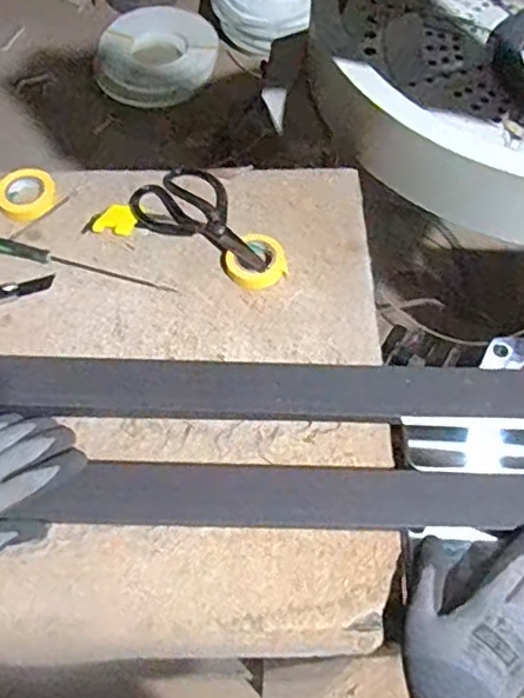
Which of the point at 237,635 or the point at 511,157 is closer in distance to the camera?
the point at 237,635

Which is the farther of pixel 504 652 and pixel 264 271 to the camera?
pixel 264 271

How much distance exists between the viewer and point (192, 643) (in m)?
0.571

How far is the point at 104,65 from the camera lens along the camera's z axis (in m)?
2.150

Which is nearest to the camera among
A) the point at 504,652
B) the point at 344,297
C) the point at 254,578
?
the point at 504,652

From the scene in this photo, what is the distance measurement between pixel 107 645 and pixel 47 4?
2.332 meters

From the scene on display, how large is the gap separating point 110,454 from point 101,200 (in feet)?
1.011

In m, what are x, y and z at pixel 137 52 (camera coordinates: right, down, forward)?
(-0.407, -0.969, 2.148)

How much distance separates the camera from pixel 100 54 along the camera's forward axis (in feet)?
7.031

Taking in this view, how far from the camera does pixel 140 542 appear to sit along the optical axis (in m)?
0.598

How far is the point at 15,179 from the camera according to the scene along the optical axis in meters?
0.778

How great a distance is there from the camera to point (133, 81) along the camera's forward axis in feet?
6.907

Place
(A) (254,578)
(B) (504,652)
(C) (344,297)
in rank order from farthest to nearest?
(C) (344,297)
(A) (254,578)
(B) (504,652)

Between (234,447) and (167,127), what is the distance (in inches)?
67.36

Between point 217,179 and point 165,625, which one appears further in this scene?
point 217,179

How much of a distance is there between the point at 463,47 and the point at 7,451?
765mm

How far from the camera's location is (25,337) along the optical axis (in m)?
0.698

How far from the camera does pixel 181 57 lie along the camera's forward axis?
7.121 ft

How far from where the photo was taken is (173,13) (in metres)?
2.116

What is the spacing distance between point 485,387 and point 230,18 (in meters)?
1.969

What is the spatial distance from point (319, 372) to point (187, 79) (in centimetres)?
186.0

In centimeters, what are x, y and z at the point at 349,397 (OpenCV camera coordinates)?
(7.7, 4.1, 60.1)

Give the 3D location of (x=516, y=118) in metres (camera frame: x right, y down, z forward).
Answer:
(0.322, -0.293, 0.836)
